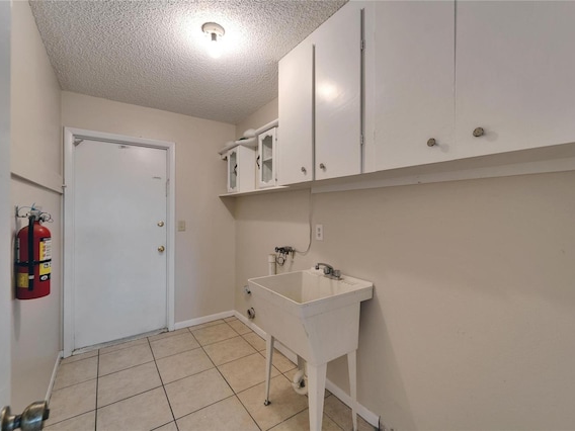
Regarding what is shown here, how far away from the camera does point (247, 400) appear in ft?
5.92

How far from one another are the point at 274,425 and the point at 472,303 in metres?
1.39

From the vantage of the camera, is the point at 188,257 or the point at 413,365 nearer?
the point at 413,365

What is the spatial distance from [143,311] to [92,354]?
523 mm

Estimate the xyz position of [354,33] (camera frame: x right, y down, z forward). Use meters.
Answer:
(0.35, -0.94, 1.29)

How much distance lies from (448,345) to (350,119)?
1.24 metres

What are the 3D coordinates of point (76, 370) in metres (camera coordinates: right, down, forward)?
(-1.78, 1.32, 2.21)

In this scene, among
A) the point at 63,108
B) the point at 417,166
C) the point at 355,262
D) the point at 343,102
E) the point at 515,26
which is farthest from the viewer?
the point at 63,108

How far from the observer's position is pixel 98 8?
145cm

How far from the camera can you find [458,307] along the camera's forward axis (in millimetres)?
1185

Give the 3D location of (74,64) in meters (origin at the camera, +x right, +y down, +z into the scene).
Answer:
(-1.63, -1.16, 2.00)

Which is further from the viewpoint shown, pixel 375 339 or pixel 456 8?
pixel 375 339

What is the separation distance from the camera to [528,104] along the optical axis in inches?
29.9

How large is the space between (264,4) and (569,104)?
1.45 m

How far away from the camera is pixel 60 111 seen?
2385 mm

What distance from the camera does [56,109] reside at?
2208 mm

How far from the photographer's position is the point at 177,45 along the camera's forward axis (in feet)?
5.69

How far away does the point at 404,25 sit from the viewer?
3.49 feet

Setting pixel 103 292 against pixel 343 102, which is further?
pixel 103 292

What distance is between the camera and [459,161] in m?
0.98

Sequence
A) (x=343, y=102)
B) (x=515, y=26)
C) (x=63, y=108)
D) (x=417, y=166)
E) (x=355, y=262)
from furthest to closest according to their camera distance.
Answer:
(x=63, y=108) → (x=355, y=262) → (x=343, y=102) → (x=417, y=166) → (x=515, y=26)

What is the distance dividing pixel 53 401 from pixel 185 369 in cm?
86

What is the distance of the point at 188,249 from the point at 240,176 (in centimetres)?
111
